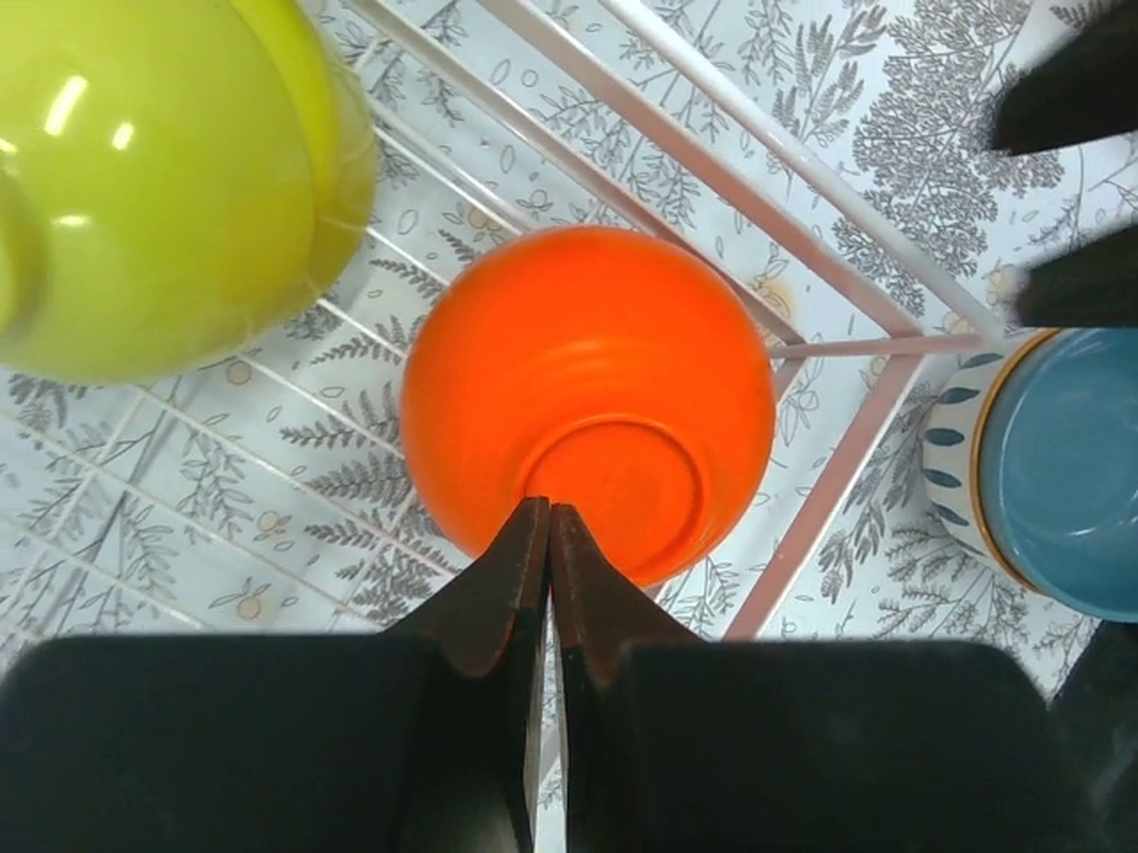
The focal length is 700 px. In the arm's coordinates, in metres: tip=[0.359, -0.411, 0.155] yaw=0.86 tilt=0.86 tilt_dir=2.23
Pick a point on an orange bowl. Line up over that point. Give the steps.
Orange bowl: pixel (591, 368)
Going straight down, the gripper lands at: (480, 465)
Error right in the picture ≈ 0.012 m
Error up in the picture ≈ 0.032 m
Picture right, in the arm's axes = (cos(yaw), sin(yaw)) = (cos(0.86), sin(0.86)) = (0.652, 0.758)
Picture up, in the arm's axes = (-sin(yaw), cos(yaw)) = (-0.758, 0.652)
Move = error right × picture right + error up × picture up = 0.012 × (0.652, 0.758) + 0.032 × (-0.758, 0.652) = (-0.016, 0.030) m
New position = tip + move = (0.359, -0.411) + (-0.016, 0.030) = (0.343, -0.381) m
Length of the move = √((-0.016)² + 0.030²) = 0.034 m
Lined up already (within 0.02 m)? 0.034 ≥ 0.02, so no
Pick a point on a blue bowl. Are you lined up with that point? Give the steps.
Blue bowl: pixel (1060, 430)
Going straight down, the gripper lands at: (480, 465)
Error right in the picture ≈ 0.238 m
Error up in the picture ≈ 0.013 m
Picture right, in the arm's axes = (cos(yaw), sin(yaw)) = (cos(0.86), sin(0.86)) = (0.652, 0.758)
Picture up, in the arm's axes = (-sin(yaw), cos(yaw)) = (-0.758, 0.652)
Move = error right × picture right + error up × picture up = 0.238 × (0.652, 0.758) + 0.013 × (-0.758, 0.652) = (0.145, 0.189) m
New position = tip + move = (0.359, -0.411) + (0.145, 0.189) = (0.504, -0.222) m
Length of the move = √(0.145² + 0.189²) = 0.238 m
Lined up (within 0.02 m)? 0.238 ≥ 0.02, so no
